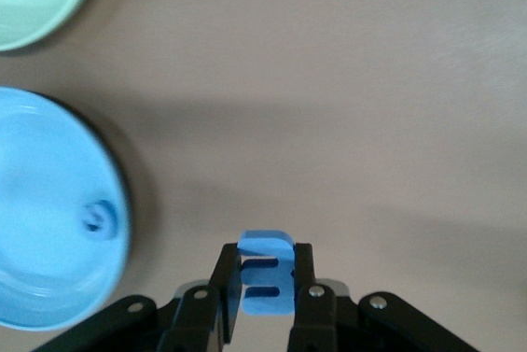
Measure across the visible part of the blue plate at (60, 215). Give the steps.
Actual size ≈ 17.6 cm
Edge pixels: (60, 106), (60, 327)
Apparent size = 327 − 106 = 221 px
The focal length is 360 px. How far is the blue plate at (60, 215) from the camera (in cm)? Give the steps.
Distance = focal length × actual size / apparent size = 360 × 17.6 / 221 = 28.7 cm
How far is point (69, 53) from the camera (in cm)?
27.7
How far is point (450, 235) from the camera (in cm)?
24.9
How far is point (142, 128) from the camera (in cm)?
27.6
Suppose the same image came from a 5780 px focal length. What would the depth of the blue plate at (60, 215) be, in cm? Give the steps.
Distance = focal length × actual size / apparent size = 5780 × 17.6 / 221 = 460.3 cm
